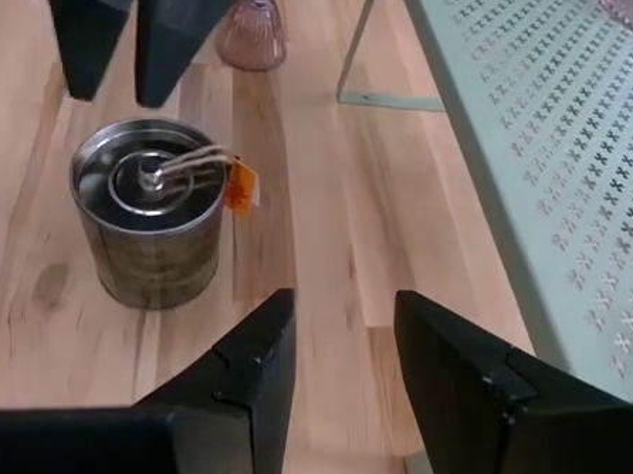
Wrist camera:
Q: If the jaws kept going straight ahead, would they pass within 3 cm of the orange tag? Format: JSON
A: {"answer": false}
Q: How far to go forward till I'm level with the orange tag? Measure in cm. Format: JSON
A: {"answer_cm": 17.0}
